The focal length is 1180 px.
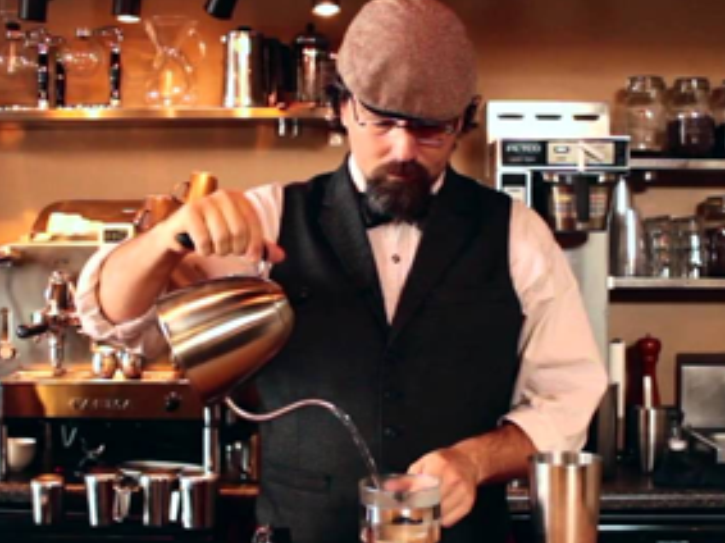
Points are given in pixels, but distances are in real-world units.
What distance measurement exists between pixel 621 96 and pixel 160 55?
1.62 m

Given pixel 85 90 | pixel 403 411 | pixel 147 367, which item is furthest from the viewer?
pixel 85 90

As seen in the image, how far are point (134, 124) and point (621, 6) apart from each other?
5.81 feet

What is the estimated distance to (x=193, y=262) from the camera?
2121 millimetres

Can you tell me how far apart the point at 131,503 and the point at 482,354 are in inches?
52.6

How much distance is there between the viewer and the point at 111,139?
13.9ft

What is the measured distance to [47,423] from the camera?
12.0 feet

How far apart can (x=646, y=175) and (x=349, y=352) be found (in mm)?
2280

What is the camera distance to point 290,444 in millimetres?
2157

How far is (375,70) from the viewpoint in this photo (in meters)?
1.85

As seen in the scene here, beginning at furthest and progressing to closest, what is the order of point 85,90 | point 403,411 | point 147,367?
point 85,90 → point 147,367 → point 403,411

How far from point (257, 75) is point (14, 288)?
3.43 ft

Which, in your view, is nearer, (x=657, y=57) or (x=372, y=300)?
(x=372, y=300)

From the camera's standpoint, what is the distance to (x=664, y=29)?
423 centimetres

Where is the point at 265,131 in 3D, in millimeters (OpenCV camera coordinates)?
(-347, -496, 4203)

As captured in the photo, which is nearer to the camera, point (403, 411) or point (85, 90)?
point (403, 411)

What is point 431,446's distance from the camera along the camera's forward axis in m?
2.12

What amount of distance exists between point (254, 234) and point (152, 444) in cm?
219

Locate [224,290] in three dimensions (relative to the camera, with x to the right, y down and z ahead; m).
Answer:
(-0.18, 0.03, 1.57)

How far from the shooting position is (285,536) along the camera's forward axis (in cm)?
215

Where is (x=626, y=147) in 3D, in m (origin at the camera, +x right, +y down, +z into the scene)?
(0.80, -0.38, 3.62)

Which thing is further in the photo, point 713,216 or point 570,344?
point 713,216

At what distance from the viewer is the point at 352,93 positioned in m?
1.91
